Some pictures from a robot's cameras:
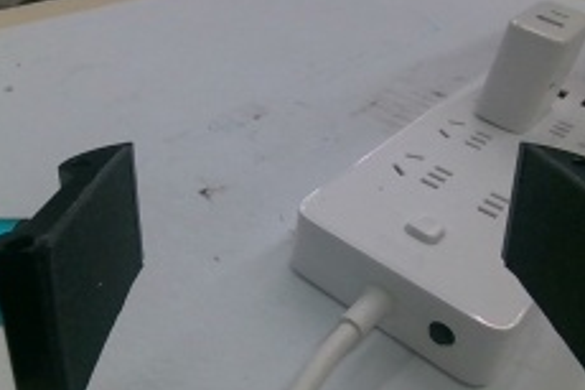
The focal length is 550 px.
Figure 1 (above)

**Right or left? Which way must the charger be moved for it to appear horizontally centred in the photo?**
Left.

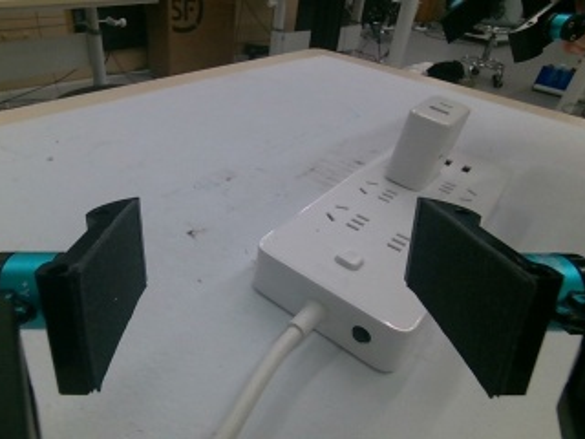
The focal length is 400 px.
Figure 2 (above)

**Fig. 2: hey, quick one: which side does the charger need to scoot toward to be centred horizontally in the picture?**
Left.

